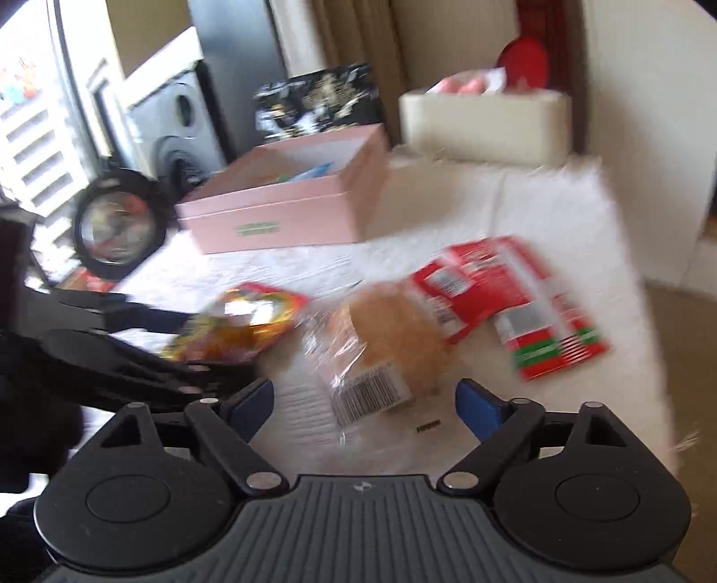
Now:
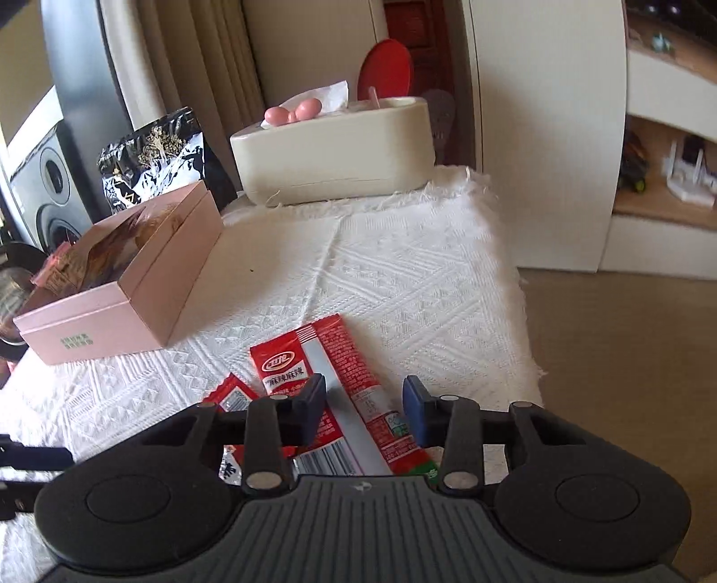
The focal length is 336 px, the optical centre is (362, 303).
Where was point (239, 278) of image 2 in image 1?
[420, 204]
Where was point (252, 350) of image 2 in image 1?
[452, 247]
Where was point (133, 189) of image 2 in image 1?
[296, 124]
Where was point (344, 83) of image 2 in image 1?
[502, 69]
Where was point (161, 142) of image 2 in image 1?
[334, 88]
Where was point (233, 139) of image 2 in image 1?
[403, 98]
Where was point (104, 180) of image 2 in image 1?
[260, 114]
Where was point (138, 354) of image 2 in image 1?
[328, 245]
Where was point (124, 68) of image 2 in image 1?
[287, 20]
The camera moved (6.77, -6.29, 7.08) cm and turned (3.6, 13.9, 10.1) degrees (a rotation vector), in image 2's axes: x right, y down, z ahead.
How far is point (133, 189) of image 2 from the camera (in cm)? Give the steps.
In image 1: (296, 124)
Lens distortion: too large to triangulate
Depth ≈ 39.9 cm
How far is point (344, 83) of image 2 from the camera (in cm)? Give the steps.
In image 1: (502, 69)
Lens distortion: too large to triangulate
Depth ≈ 35.0 cm
